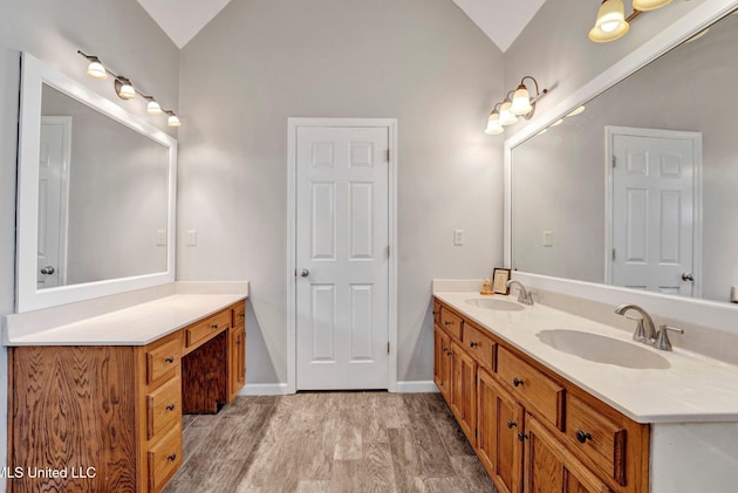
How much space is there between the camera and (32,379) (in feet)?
4.14

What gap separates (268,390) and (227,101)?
2.26 m

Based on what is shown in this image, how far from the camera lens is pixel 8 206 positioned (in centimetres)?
128

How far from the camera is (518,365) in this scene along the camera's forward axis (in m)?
1.26

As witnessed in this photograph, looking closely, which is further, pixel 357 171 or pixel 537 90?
pixel 357 171

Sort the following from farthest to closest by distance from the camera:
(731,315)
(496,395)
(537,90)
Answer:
(537,90)
(496,395)
(731,315)

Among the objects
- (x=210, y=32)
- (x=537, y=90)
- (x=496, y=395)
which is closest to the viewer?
(x=496, y=395)

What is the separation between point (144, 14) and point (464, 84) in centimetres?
229

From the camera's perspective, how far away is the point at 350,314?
99.5 inches

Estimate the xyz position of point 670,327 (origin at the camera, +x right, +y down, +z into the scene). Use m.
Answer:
(1.13, 0.30, 1.21)

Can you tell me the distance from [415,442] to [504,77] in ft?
8.85

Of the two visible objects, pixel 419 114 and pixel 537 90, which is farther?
pixel 419 114

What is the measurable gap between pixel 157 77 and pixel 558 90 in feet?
8.63

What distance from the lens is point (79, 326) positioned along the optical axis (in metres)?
1.49

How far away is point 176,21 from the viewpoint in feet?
7.65

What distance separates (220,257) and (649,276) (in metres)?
2.57

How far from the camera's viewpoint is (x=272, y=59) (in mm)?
2492

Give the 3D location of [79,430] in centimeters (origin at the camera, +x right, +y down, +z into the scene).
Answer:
(-114, 72, 126)

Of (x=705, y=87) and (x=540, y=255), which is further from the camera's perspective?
(x=540, y=255)

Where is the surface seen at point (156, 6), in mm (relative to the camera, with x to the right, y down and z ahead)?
(-1440, -1627, 2172)

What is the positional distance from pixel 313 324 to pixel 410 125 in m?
1.74

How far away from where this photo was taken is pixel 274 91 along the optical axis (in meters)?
2.50

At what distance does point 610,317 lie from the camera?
1486mm
